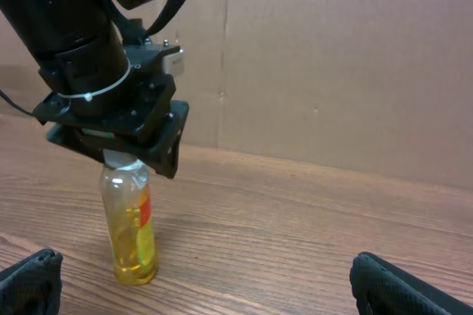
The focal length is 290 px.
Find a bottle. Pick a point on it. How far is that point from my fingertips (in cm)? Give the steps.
Where the fingertips would meet: at (212, 265), depth ≈ 9.5 cm
Bottle: at (125, 193), depth ≈ 26.5 cm
Forward = object depth - fingertip depth = 26.5 - 9.5 = 17.0 cm
Right of the fingertips ≈ -8.0 cm
Down from the fingertips ≈ -0.4 cm
Distance = √(forward² + right² + down²) = √(17.0² + (-8.0)² + (-0.4)²) = 18.8 cm
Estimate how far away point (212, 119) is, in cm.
63.7
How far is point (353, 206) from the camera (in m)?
0.474
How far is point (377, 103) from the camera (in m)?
0.537
